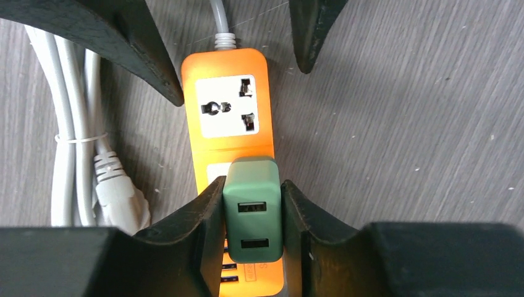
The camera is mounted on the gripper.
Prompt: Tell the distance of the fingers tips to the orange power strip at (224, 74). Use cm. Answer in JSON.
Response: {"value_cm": 6.2}

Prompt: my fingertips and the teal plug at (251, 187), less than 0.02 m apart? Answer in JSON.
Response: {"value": false}

